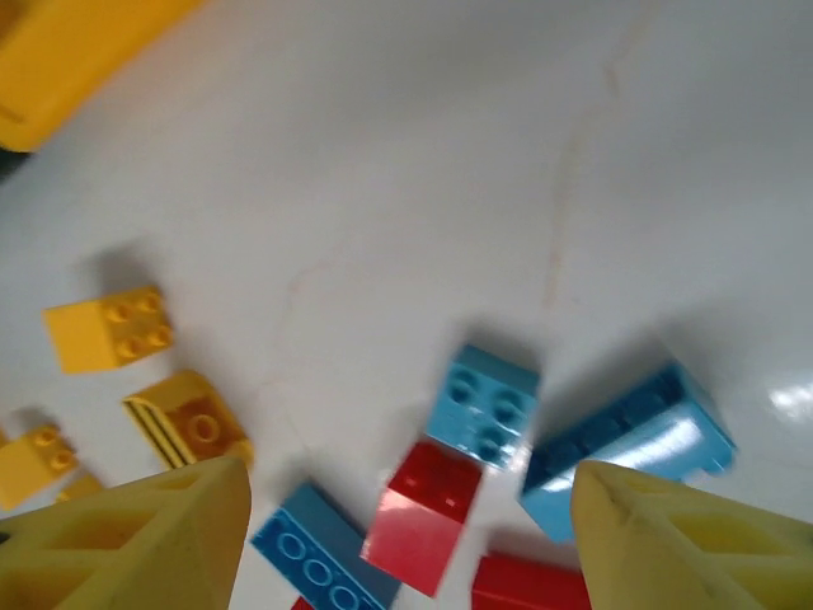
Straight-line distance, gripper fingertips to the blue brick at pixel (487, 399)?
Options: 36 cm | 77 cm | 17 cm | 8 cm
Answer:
8 cm
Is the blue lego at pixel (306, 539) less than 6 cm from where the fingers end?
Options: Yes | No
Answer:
No
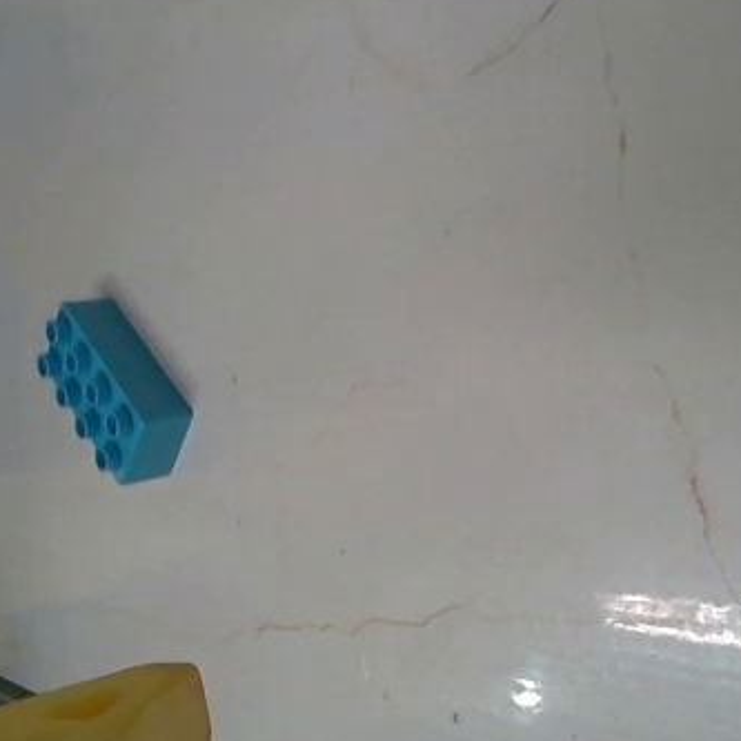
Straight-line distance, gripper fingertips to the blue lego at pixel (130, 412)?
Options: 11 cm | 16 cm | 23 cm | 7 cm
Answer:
23 cm
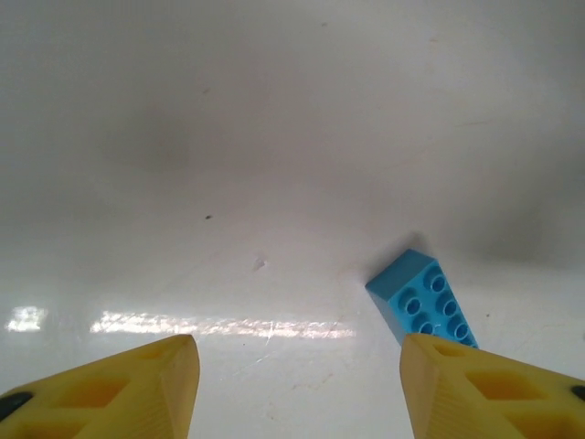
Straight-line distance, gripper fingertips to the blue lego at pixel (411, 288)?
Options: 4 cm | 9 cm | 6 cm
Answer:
9 cm
